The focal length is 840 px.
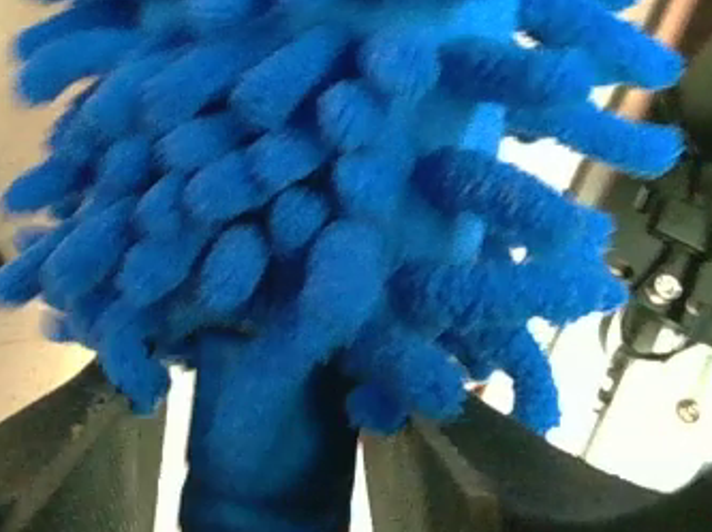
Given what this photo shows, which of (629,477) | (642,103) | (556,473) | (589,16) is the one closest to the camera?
(556,473)

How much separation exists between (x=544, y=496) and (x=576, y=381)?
0.30 meters

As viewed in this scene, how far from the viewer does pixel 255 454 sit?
0.353ft

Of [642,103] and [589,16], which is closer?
[589,16]

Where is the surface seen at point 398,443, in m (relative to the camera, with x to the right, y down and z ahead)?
(0.005, 0.021, 0.103)

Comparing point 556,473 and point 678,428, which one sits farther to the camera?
point 678,428

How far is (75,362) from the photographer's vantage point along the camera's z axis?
0.34m

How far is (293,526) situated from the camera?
4.36 inches

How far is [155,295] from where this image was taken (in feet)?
0.33

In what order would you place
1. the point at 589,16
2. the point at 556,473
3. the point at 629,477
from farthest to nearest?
the point at 629,477 → the point at 589,16 → the point at 556,473

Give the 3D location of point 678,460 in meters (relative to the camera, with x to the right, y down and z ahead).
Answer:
(0.130, 0.078, 0.357)

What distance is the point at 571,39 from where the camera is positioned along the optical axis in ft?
0.34

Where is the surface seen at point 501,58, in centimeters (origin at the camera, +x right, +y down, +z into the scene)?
(1.6, -2.4, 9.6)

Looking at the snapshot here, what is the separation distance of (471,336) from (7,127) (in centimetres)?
32.2

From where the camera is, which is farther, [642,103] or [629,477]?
[642,103]

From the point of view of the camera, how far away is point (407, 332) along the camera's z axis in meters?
0.10

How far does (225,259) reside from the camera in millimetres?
96

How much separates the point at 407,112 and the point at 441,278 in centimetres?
2.0

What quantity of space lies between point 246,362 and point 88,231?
0.083 feet

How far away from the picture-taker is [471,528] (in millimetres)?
70

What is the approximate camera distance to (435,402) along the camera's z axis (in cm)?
10.0

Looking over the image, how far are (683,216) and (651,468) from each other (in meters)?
0.11
